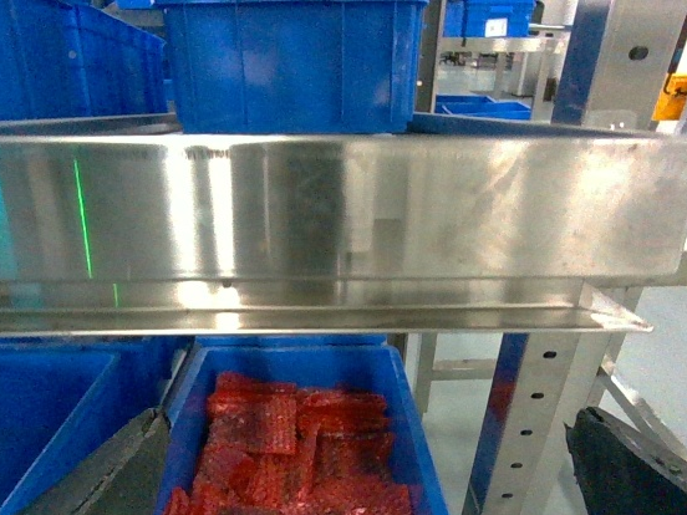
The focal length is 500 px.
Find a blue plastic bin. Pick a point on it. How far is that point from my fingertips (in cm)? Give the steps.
Where the fingertips would meet: at (365, 422), depth ≈ 10.1 cm
Blue plastic bin: at (258, 65), depth ≈ 65.5 cm
Ahead = object depth − fingertip depth = 65.5 − 10.1 = 55.4 cm
Right of the fingertips ≈ -9.2 cm
Down from the fingertips ≈ -34.4 cm
Distance = √(ahead² + right² + down²) = √(55.4² + (-9.2)² + (-34.4)²) = 65.9 cm
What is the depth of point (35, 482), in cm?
59.1
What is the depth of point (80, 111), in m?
0.700
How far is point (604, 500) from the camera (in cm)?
9.0
